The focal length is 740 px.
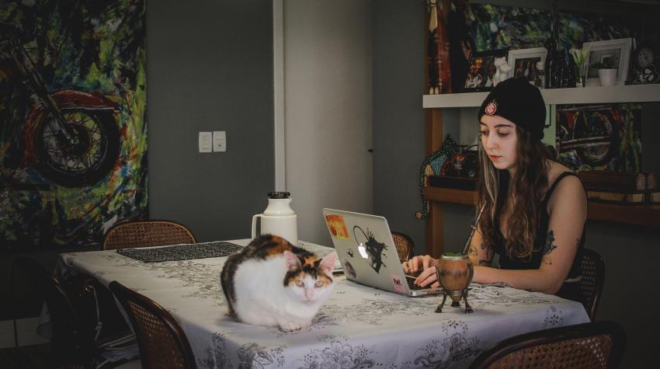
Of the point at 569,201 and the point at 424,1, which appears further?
the point at 424,1

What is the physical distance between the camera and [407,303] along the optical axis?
1969mm

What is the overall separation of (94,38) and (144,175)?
832mm

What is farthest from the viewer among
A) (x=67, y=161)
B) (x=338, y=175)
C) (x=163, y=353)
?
(x=338, y=175)

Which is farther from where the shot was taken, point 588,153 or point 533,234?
point 588,153

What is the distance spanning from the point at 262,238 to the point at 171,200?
9.12 feet

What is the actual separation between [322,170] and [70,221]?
6.06 feet

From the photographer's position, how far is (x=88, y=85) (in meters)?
4.19

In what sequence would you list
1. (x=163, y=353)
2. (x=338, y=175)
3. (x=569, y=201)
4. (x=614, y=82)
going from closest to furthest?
1. (x=163, y=353)
2. (x=569, y=201)
3. (x=614, y=82)
4. (x=338, y=175)

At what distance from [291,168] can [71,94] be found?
162cm

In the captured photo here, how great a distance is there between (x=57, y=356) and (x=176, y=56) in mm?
2367

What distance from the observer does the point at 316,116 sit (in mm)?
5281

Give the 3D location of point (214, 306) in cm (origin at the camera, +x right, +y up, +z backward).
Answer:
(-31, -33, -198)

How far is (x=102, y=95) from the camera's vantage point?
4.23m

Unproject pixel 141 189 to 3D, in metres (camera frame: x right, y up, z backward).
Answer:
(-1.12, -0.03, -4.39)

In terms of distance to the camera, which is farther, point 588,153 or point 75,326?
point 588,153

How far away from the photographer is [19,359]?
3.98 m

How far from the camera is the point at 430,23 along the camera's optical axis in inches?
171

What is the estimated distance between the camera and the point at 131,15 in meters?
4.31

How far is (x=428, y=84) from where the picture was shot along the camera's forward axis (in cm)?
447

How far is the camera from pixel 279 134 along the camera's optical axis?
4953 mm

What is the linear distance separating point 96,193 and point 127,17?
1032 millimetres

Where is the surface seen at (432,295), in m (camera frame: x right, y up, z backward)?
(0.28, -0.31, -2.05)
